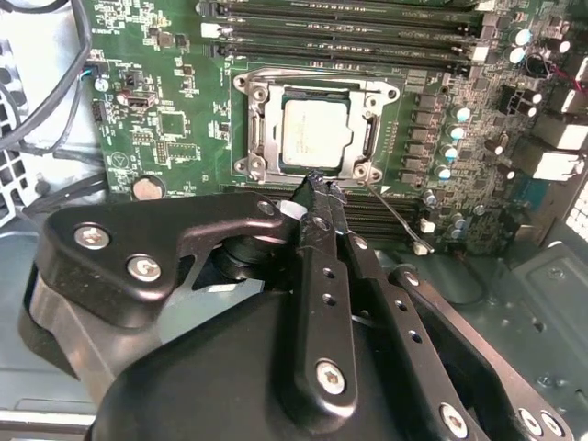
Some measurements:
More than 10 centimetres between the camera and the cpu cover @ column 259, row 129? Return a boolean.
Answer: true
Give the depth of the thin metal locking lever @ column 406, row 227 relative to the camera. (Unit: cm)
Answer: about 26.8 centimetres
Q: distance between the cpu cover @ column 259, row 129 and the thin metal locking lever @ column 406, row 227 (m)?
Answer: about 0.127 metres
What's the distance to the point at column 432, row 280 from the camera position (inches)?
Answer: about 10.4 inches
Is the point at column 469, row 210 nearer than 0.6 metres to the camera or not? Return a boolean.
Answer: true
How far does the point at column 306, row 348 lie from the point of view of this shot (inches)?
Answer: about 2.6 inches
